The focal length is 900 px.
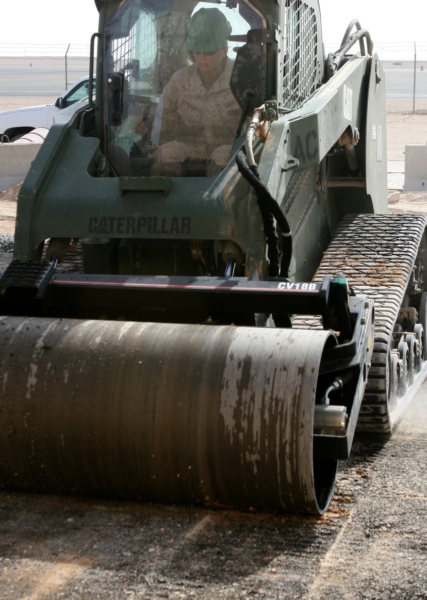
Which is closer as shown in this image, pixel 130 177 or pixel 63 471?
pixel 63 471

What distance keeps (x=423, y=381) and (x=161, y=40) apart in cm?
278

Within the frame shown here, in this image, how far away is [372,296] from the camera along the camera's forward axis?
4902 mm

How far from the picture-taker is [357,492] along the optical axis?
4.11 m

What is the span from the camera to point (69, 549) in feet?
11.5

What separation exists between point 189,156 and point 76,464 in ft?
6.55

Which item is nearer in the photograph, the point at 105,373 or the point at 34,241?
the point at 105,373

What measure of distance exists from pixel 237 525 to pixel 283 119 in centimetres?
216

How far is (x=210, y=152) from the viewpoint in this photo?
5010mm

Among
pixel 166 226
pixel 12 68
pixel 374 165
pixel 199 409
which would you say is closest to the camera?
pixel 199 409

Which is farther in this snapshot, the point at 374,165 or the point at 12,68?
the point at 12,68

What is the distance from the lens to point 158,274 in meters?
4.85

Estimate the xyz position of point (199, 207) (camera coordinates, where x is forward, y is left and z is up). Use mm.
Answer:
(4457, 71, 459)

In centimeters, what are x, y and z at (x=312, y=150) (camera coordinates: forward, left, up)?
(476, -52, 79)

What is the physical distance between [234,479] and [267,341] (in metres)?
0.57

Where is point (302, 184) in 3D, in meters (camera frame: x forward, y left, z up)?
(5.13, -0.51, 0.66)

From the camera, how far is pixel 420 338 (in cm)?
598

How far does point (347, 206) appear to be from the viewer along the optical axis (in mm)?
6141

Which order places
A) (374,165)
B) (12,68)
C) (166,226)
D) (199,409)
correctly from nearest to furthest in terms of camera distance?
(199,409)
(166,226)
(374,165)
(12,68)

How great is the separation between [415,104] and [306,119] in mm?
31443

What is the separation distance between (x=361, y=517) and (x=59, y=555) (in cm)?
128

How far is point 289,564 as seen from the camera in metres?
3.41

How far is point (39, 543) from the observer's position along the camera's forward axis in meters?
3.56
